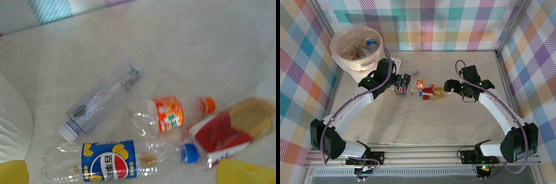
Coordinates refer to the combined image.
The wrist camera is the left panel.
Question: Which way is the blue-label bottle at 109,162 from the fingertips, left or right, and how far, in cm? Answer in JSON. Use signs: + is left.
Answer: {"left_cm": 1.6}

